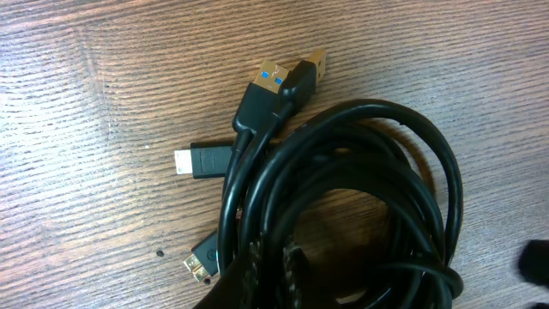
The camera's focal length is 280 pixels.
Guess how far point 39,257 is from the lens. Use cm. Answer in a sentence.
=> I'd estimate 11.6 cm.
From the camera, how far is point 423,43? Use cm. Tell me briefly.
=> 13.7 cm, roughly.
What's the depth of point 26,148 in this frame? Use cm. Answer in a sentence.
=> That's 11.0 cm.
